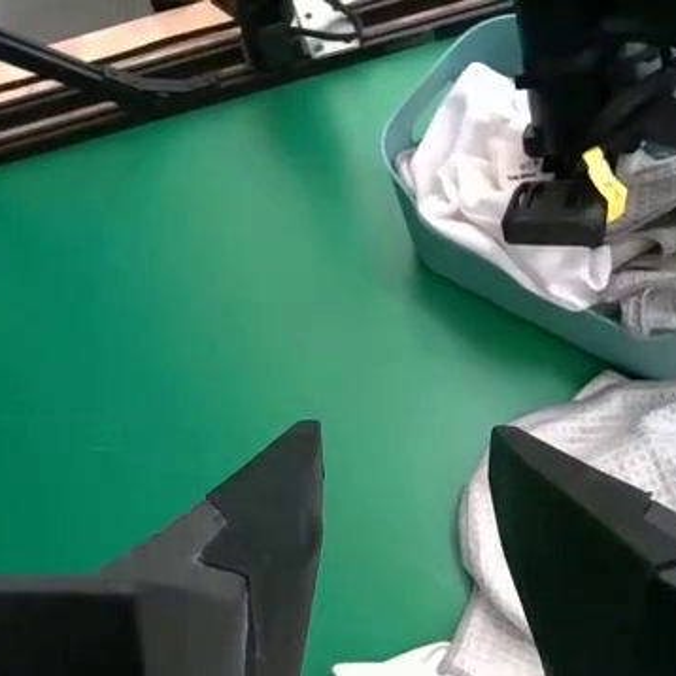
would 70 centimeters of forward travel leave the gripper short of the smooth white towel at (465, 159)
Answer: no
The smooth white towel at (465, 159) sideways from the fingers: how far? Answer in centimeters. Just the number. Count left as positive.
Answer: -7.0
